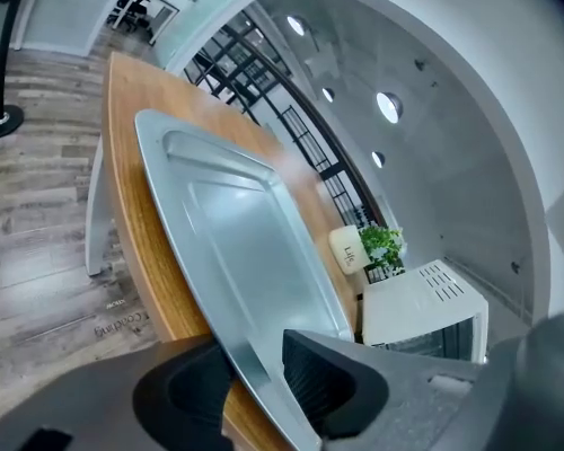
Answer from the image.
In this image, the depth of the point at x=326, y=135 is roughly 107.5cm.
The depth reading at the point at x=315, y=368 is 6.7cm.
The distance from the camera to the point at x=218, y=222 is 13.8cm.
